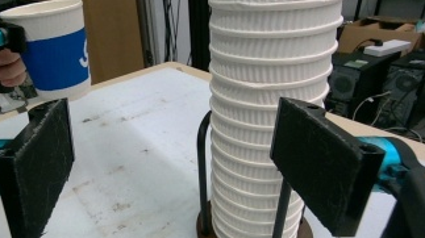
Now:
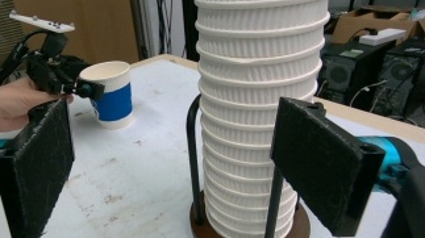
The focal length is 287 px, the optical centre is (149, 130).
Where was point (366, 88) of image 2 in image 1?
[370, 99]
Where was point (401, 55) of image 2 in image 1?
[406, 67]
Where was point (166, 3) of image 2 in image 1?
[173, 9]
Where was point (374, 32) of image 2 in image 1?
[379, 43]
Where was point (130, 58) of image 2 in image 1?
[136, 64]
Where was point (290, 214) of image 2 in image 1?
[294, 229]
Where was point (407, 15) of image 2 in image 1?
[412, 26]
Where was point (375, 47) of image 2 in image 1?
[380, 59]
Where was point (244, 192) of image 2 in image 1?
[251, 207]
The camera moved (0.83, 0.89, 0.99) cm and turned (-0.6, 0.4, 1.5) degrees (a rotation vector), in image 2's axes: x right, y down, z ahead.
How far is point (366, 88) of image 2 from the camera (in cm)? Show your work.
Match in image 1: (370, 99)
Lens distortion: small
Corrected for the turn = (370, 99) rotated by (0.6, -0.4, -1.5) degrees = (366, 90)
Shift in y = 90 - 88 = 2 px, too small to triangulate
Estimated depth: about 141.8 cm
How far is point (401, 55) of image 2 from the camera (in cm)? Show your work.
Match in image 1: (406, 67)
Lens distortion: small
Corrected for the turn = (406, 67) rotated by (0.6, -0.4, -1.5) degrees = (401, 58)
Shift in y = 58 - 55 = 3 px, too small to triangulate
Estimated depth: about 133.5 cm
